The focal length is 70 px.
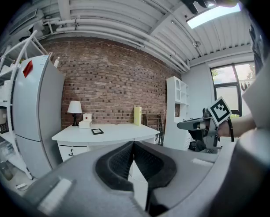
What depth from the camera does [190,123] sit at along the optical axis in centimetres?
18.4

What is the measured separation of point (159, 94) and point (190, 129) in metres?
1.594

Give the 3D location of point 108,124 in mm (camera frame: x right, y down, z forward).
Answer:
(-448, 276, 1075)

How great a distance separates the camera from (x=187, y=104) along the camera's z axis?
1.861 metres

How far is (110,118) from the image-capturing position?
3.705 feet

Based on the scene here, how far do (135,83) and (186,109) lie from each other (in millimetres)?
2009

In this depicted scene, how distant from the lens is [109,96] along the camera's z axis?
1112 millimetres

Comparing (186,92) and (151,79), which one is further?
(186,92)

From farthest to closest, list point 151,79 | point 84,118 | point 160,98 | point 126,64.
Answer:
point 160,98 → point 151,79 → point 126,64 → point 84,118

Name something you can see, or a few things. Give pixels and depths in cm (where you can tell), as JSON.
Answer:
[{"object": "small white box", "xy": [85, 122], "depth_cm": 74.4}, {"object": "grey fridge", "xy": [33, 112]}, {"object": "lamp", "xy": [74, 110], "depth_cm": 70.7}]

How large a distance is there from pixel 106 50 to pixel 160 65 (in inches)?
57.35

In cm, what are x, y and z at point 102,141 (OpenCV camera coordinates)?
(-28.5, 29.9, 52.4)

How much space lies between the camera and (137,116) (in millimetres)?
1187

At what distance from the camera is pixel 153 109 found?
1.567 meters

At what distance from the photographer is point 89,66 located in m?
0.916

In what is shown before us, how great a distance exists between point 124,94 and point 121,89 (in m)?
0.114

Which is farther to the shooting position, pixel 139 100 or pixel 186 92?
pixel 186 92

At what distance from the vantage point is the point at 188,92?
1973 millimetres
